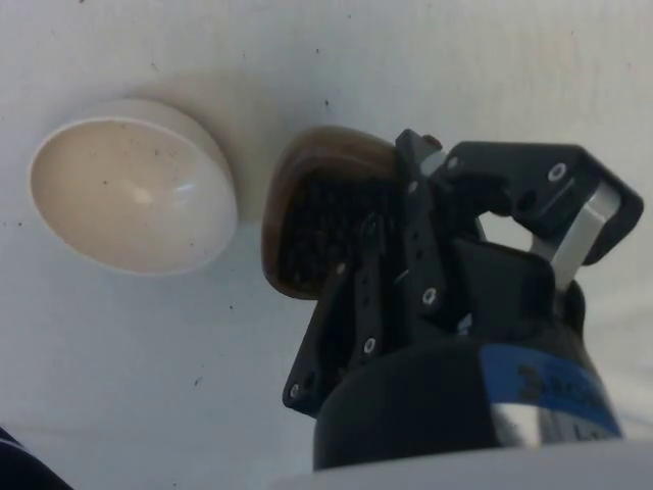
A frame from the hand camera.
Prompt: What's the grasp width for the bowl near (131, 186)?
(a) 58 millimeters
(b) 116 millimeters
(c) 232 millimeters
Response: (b)

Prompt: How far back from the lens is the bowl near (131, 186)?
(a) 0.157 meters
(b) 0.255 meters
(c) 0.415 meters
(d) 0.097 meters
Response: (c)

